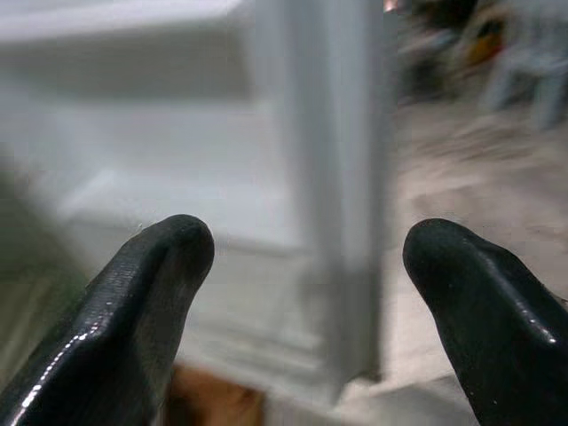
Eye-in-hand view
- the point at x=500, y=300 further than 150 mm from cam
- no
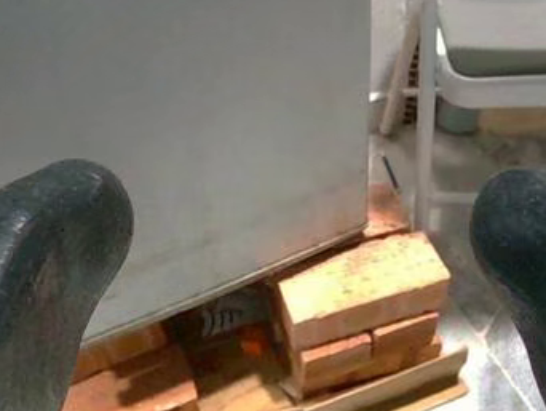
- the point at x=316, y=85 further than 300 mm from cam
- yes
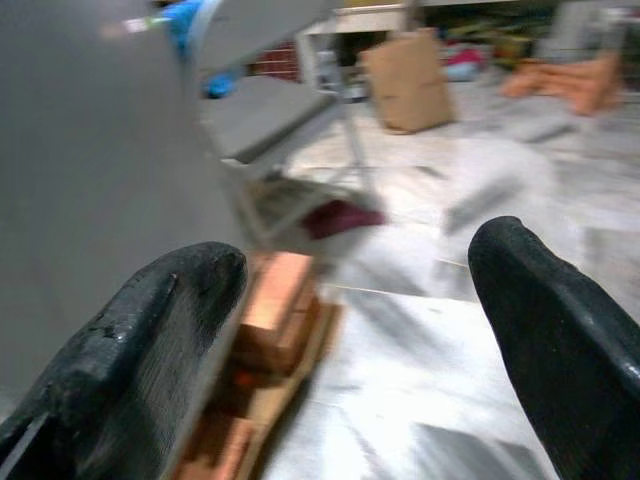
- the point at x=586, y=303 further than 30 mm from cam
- yes
